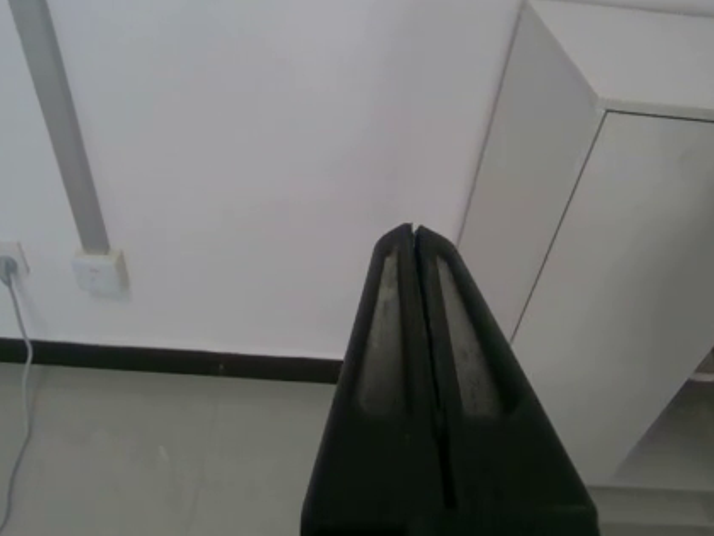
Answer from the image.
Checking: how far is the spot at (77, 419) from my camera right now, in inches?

45.6 in.

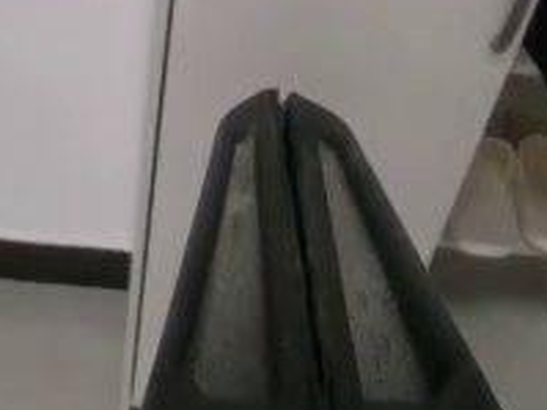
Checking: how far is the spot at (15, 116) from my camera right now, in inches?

43.8 in.

